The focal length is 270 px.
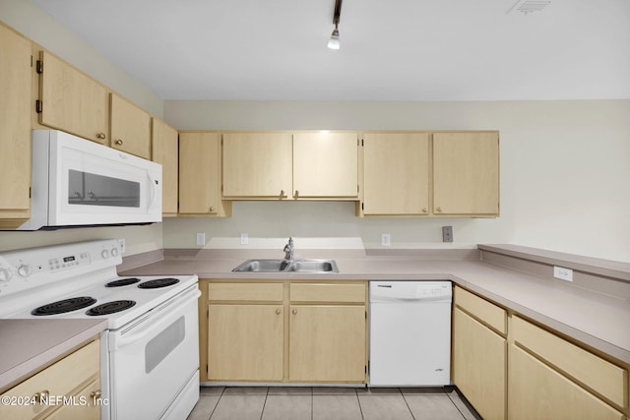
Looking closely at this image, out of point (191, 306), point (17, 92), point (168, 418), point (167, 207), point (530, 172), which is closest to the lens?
point (17, 92)

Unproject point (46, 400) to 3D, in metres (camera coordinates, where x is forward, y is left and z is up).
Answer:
(0.84, 0.84, -0.60)

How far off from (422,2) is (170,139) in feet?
6.36

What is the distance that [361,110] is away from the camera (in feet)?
8.46

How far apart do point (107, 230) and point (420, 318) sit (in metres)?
2.30

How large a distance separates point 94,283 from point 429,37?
2.54 meters

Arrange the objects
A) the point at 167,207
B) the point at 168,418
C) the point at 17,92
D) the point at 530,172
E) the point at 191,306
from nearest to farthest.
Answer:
the point at 17,92 → the point at 168,418 → the point at 191,306 → the point at 167,207 → the point at 530,172

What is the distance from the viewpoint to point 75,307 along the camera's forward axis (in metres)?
1.20

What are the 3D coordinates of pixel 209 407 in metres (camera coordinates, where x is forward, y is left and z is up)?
(1.80, 0.72, -1.34)

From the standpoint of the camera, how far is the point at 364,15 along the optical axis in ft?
4.83

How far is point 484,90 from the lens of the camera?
2.38 meters

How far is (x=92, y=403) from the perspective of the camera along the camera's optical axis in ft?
3.36

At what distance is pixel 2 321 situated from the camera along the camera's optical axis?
1.06 metres

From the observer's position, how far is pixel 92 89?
4.49ft

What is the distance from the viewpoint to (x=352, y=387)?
2.00 m

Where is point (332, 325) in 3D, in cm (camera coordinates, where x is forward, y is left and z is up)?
(192, -12, -83)

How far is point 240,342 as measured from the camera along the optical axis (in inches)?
76.0

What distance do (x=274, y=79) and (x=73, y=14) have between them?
1.23 m

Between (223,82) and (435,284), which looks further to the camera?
(223,82)

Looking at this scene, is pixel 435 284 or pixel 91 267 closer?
pixel 91 267

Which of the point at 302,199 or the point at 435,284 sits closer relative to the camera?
the point at 435,284

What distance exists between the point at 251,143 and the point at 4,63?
54.9 inches

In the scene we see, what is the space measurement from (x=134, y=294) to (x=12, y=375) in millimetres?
708
